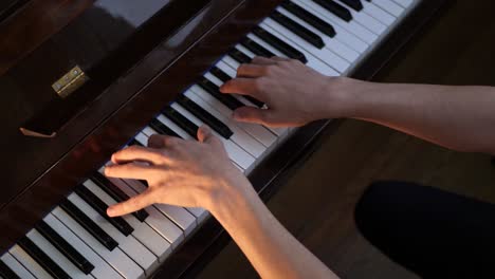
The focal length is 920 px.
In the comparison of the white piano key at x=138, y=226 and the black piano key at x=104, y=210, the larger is the white piano key.
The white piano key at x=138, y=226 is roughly two centimetres across.
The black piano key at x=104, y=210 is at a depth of one hundred twenty-one centimetres.
